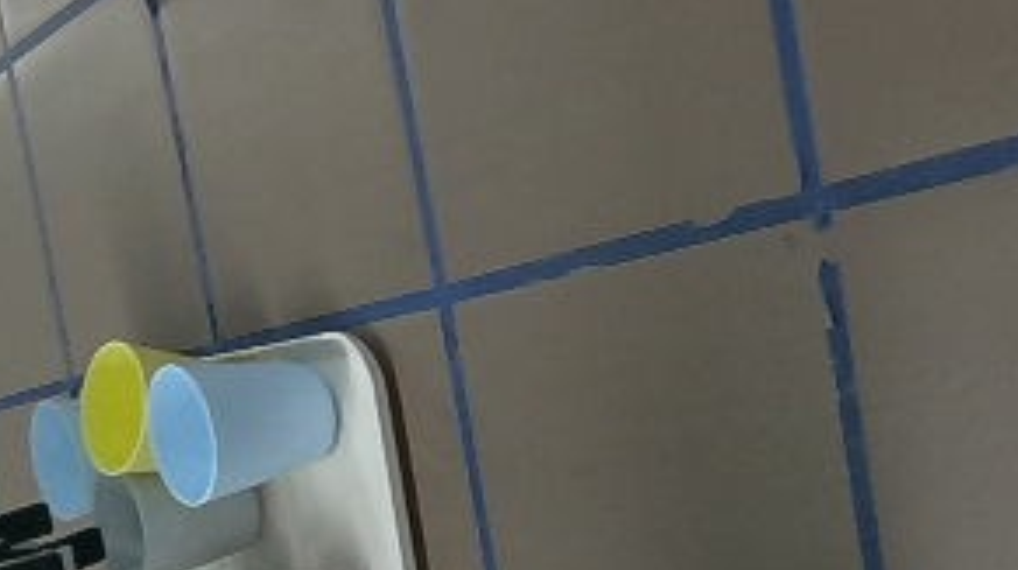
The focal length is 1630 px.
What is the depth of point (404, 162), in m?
0.802
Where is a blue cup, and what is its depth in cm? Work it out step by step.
Location: (239, 424)
Edge pixels: (152, 433), (337, 433)
Span in pixels = 337 - 152 = 185 px
Physical span ~ 10.1 cm
Distance from the camera = focal length * physical span / span in pixels = 1630 * 10.1 / 185 = 89.0 cm
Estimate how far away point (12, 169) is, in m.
1.220
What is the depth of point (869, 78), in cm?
56.3
